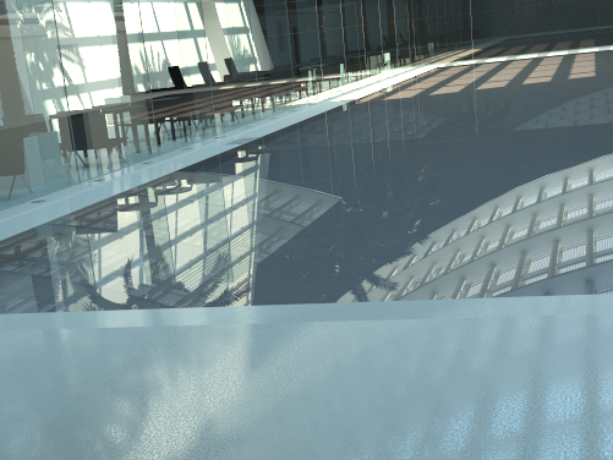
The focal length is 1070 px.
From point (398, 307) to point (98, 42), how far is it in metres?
9.96

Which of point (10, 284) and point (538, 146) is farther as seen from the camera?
point (538, 146)

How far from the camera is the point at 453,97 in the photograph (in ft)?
77.4

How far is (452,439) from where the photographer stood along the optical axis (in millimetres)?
4037

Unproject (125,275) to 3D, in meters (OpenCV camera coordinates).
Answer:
(-1.37, 0.35, 8.00)

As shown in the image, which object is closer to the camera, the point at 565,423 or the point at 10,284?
the point at 565,423

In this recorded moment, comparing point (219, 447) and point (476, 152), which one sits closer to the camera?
point (219, 447)

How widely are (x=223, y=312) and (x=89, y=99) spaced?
8822mm

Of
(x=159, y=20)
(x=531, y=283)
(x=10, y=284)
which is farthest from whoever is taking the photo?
(x=159, y=20)

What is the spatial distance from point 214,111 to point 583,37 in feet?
80.9

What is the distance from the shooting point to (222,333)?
232 inches

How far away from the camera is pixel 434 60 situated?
138ft

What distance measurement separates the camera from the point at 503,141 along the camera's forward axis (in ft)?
46.8

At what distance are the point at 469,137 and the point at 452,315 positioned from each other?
31.2 ft

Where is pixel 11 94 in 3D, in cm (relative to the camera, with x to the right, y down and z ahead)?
(-349, -159, 1268)

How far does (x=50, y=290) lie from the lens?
7.74 metres

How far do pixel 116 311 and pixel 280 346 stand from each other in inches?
68.1

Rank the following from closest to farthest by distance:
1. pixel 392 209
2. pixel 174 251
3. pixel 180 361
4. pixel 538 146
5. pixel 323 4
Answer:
pixel 180 361
pixel 174 251
pixel 392 209
pixel 538 146
pixel 323 4

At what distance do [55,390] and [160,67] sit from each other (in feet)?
41.4

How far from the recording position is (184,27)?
60.2ft

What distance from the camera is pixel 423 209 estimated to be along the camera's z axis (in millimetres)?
9584

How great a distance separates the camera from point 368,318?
600 cm

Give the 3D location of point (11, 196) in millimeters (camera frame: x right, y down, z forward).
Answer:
(-3471, -395, 12498)
